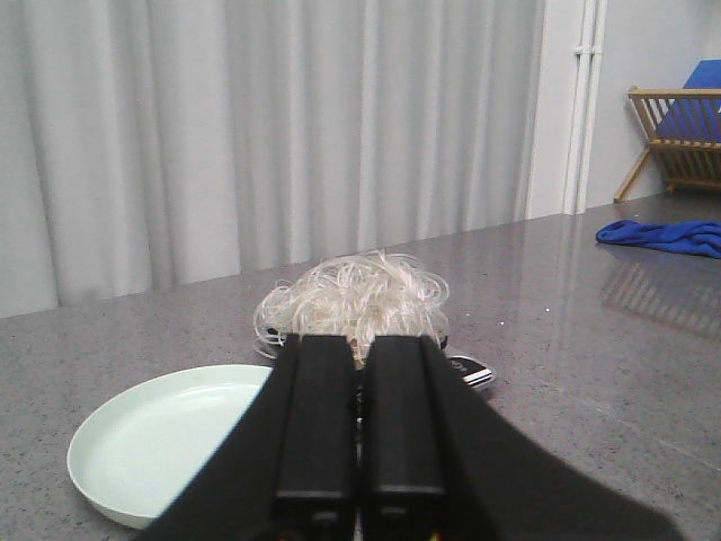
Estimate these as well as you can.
Operator: which one is more distant the wooden rack at (676, 140) or the crumpled blue cloth at (665, 236)
Robot: wooden rack
Operator: Tell me the distance from the viewpoint to point (143, 498). I need it in m. Digits only.
Robot: 0.351
Operator: How far away does point (434, 239) sit from the point where this was shot? I need it in m. Digits only.
Robot: 1.025
Operator: How much more distant from the viewpoint is point (457, 58) than point (87, 502)? I need it in m. Digits only.
Robot: 0.651
Operator: how far is the wooden rack at (676, 140) from the crumpled blue cloth at (665, 236) in real life
I need it in m. Digits only.
Robot: 0.499
